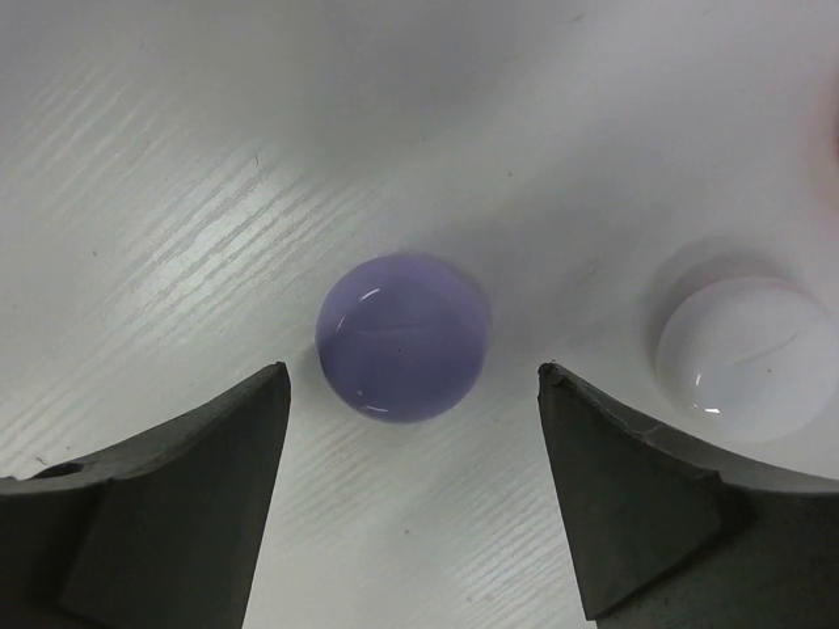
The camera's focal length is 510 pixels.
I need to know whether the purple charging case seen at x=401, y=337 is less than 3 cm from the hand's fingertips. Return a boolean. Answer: True
